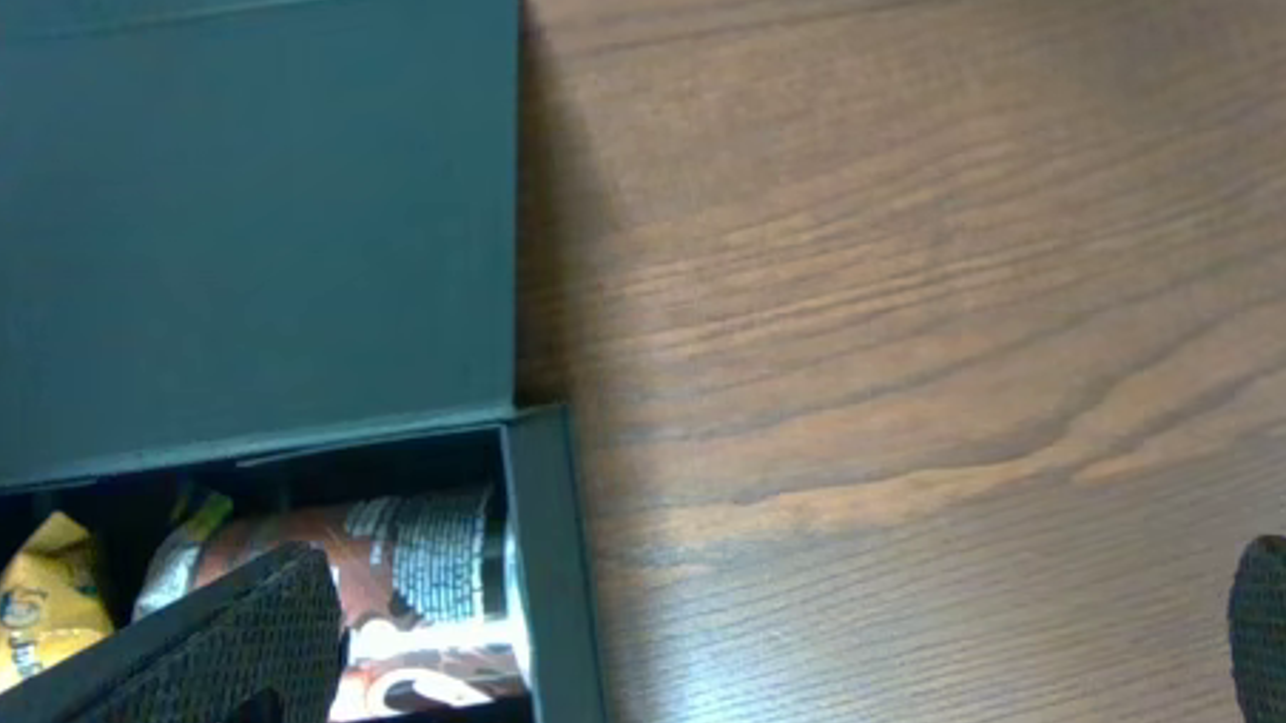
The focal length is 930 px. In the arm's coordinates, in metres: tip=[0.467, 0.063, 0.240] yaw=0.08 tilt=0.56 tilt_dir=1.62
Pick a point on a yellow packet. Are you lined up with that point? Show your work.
Yellow packet: at (49, 619)
Going straight down, the gripper lands at: (760, 454)
Error right in the picture ≈ -0.215 m
Error up in the picture ≈ -0.047 m
Picture right, in the arm's axes = (cos(yaw), sin(yaw)) = (cos(0.08), sin(0.08)) = (0.997, 0.080)
Picture up, in the arm's axes = (-sin(yaw), cos(yaw)) = (-0.080, 0.997)
Move = error right × picture right + error up × picture up = -0.215 × (0.997, 0.080) + (-0.047) × (-0.080, 0.997) = (-0.211, -0.064) m
Goal = tip + move = (0.467, 0.063) + (-0.211, -0.064) = (0.256, -0.001) m
Length of the move = √((-0.211)² + (-0.064)²) = 0.220 m
Lined up (within 0.02 m)? 0.220 ≥ 0.02, so no
